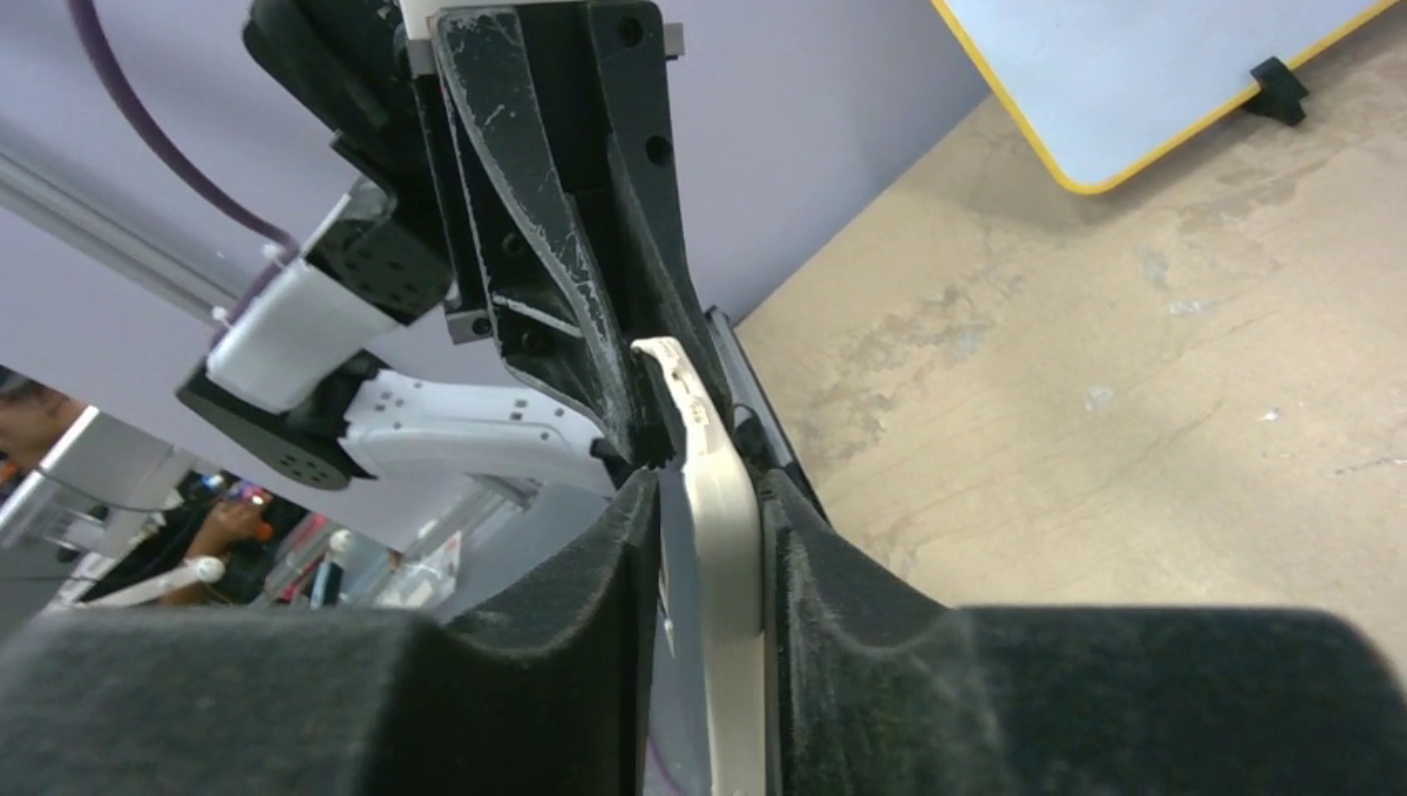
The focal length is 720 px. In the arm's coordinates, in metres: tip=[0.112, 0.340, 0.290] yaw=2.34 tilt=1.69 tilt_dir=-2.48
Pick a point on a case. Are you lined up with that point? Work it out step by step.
Case: pixel (725, 531)
Going straight down, the gripper lands at: (709, 483)
Offset right in the picture ≈ 0.012 m
Offset up in the picture ≈ -0.025 m
Picture right, in the arm's axes = (cos(yaw), sin(yaw)) = (cos(2.34), sin(2.34)) = (-0.696, 0.718)
Picture up, in the arm's axes = (-sin(yaw), cos(yaw)) = (-0.718, -0.696)
Move = offset right × picture right + offset up × picture up = 0.012 × (-0.696, 0.718) + (-0.025) × (-0.718, -0.696) = (0.010, 0.026) m
New position = tip + move = (0.112, 0.340) + (0.010, 0.026) = (0.122, 0.366) m
Distance to move = √(0.010² + 0.026²) = 0.028 m
Lined up (within 0.02 m)? 0.028 ≥ 0.02, so no
